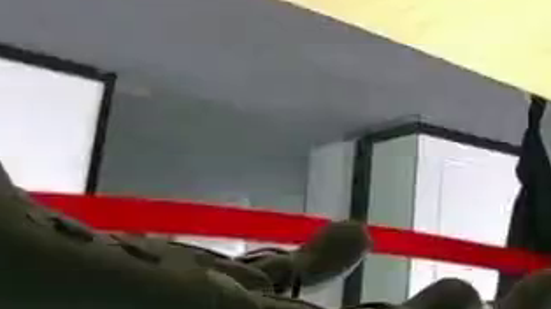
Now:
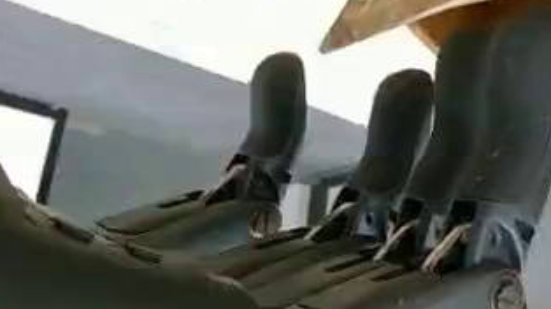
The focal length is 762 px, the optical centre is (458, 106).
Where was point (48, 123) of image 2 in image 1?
[96, 89]
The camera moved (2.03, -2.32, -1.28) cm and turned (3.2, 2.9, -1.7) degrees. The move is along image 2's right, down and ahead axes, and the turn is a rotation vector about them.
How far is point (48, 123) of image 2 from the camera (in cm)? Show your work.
Match in image 1: (96, 89)
Lens distortion: small
Corrected for the turn = (96, 89) rotated by (-3.2, -2.9, 1.7) degrees = (48, 120)
Disparity in y = 120 - 123 = -3 px, too small to triangulate
Estimated depth ≈ 325.2 cm
